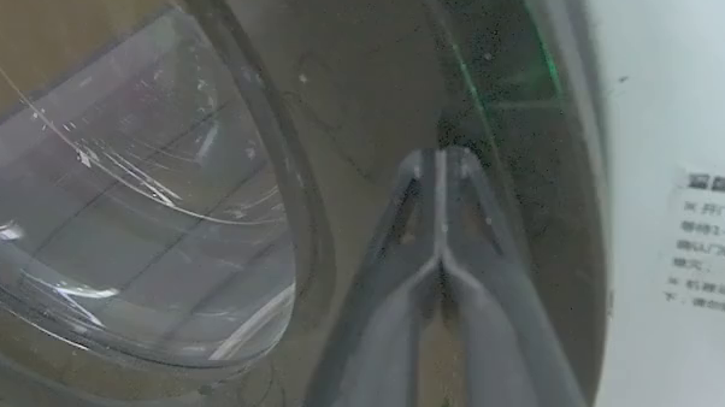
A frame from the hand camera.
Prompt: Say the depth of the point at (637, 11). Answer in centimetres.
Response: about 11.7 centimetres

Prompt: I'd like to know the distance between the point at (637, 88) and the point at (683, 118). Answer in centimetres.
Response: about 1.3 centimetres

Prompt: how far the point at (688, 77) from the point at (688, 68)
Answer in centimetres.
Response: about 0.2 centimetres

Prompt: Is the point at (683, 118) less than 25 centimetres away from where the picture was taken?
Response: yes

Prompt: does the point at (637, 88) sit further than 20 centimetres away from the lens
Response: no

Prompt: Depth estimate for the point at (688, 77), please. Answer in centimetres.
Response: about 12.2 centimetres

